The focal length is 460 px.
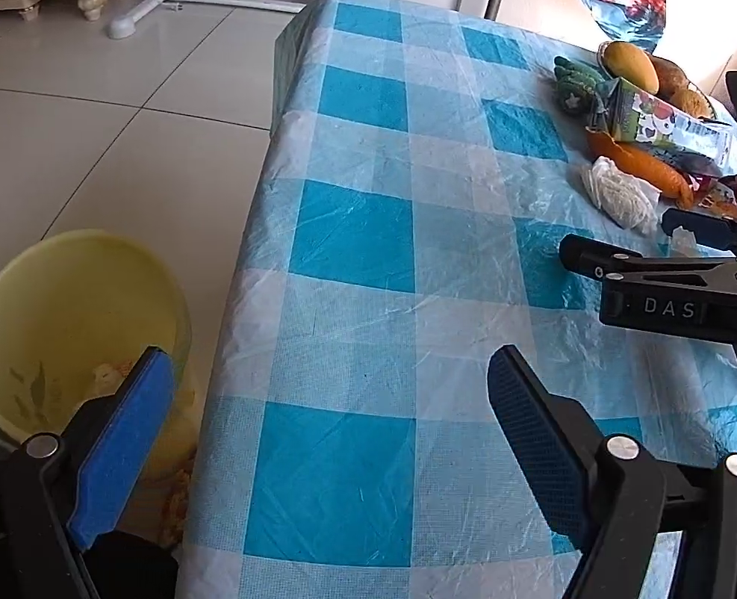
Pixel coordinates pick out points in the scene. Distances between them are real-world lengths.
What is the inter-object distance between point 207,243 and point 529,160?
554 mm

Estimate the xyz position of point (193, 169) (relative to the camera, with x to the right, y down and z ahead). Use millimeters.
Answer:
(-318, -231, 768)

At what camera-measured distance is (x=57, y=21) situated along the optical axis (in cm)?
100.5

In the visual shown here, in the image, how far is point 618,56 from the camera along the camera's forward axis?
1.117 feet

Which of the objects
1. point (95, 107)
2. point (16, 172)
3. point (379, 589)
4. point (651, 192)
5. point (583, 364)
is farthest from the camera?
point (95, 107)

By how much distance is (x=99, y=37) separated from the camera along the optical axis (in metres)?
0.971

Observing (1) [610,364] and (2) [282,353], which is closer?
(2) [282,353]

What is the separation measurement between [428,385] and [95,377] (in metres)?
0.507

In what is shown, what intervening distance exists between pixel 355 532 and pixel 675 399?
16.6 cm

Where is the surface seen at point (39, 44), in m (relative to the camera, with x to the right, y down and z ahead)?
(-0.955, -0.709, 0.928)

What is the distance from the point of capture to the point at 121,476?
0.261 feet

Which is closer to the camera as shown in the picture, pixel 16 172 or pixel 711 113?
pixel 711 113

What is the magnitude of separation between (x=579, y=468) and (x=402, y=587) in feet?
0.298

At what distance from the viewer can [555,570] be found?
0.464ft

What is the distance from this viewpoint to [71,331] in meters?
0.440

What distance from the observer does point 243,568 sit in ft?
0.415

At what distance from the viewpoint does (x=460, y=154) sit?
10.03 inches

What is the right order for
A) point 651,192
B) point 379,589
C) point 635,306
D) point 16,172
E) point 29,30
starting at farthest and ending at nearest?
point 29,30 → point 16,172 → point 651,192 → point 635,306 → point 379,589

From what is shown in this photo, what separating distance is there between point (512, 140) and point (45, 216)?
0.760 m

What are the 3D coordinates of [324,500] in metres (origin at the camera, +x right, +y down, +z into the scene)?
(-0.013, 0.069, 0.145)

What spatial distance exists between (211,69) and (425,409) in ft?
3.416

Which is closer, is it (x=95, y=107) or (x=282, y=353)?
(x=282, y=353)

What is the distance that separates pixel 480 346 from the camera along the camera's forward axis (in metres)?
0.189
